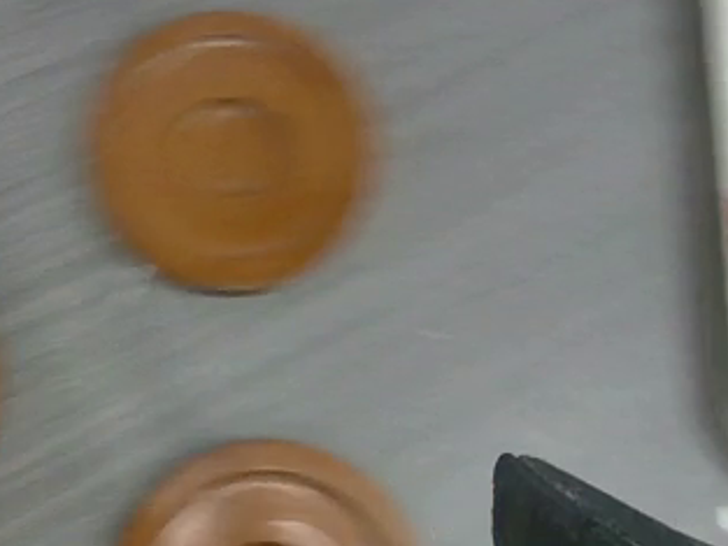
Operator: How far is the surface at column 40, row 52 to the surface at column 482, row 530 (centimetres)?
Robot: Roughly 24.6 centimeters in a straight line.
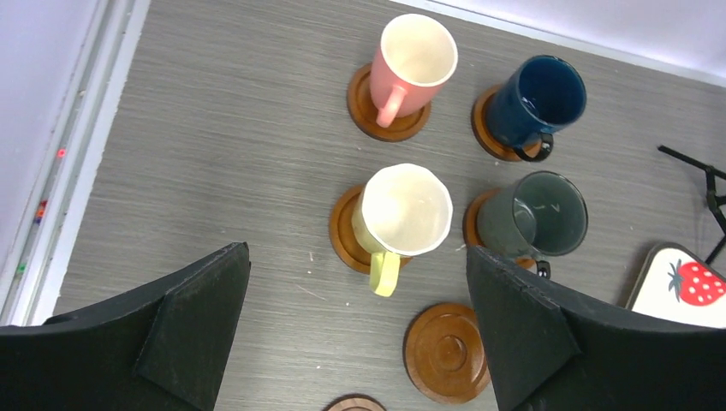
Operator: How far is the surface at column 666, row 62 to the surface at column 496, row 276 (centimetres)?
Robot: Roughly 70.0 centimeters in a straight line.
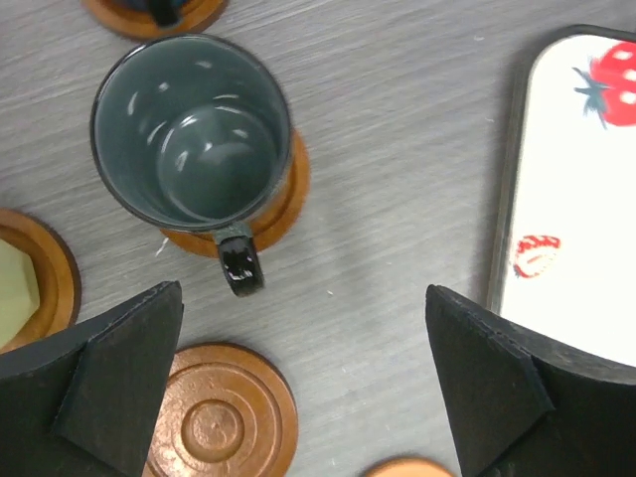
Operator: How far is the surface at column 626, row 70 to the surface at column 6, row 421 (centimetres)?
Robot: Roughly 38.7 centimeters in a straight line.
